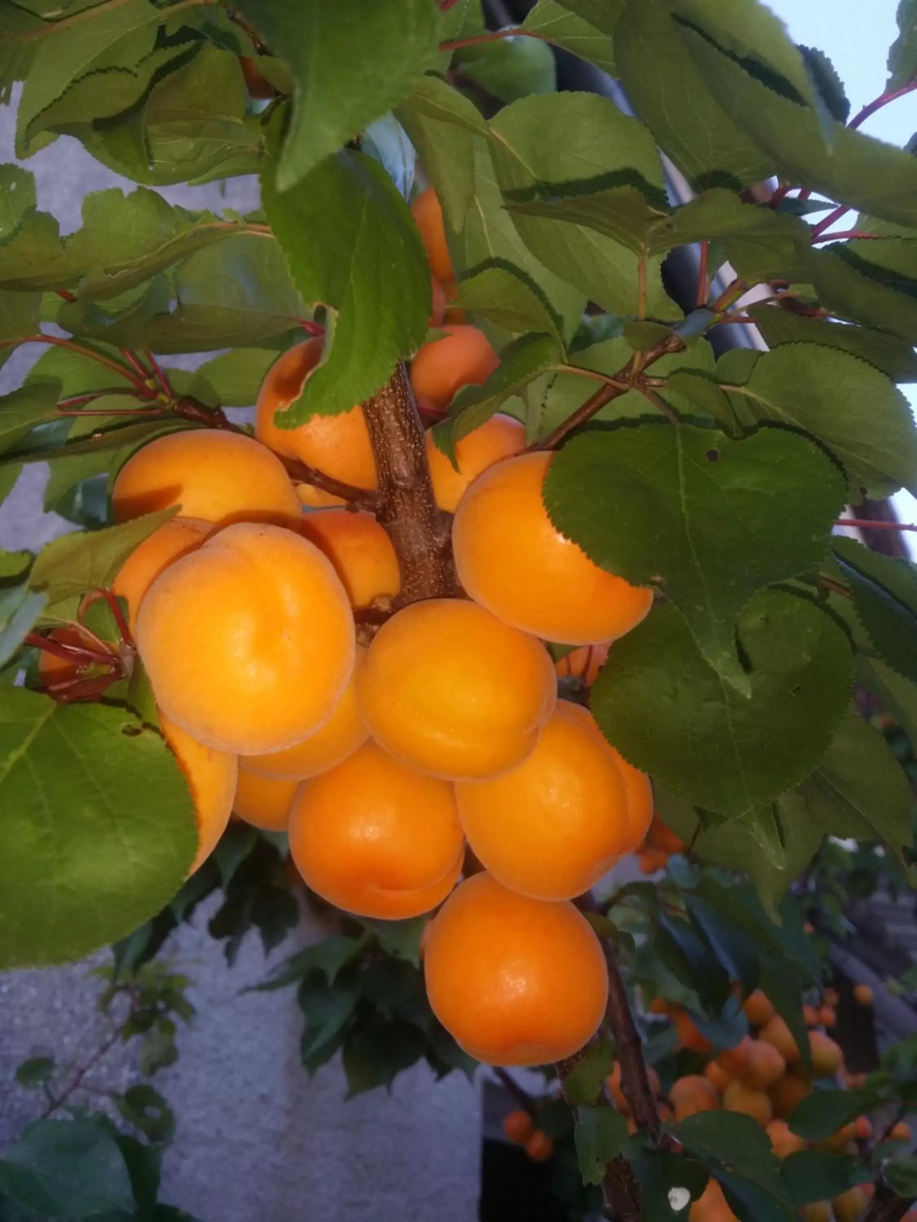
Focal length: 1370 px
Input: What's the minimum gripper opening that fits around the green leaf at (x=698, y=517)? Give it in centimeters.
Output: approx. 6.0 centimeters
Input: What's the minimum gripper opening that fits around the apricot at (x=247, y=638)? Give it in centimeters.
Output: approx. 4.7 centimeters
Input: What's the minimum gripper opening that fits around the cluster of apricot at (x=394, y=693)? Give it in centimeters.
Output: approx. 11.7 centimeters
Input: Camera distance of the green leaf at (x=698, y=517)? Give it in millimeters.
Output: approx. 280 millimeters
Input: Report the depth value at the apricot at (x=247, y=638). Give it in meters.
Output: approx. 0.296 meters
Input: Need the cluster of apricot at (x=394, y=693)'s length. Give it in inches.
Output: approx. 6.9 inches
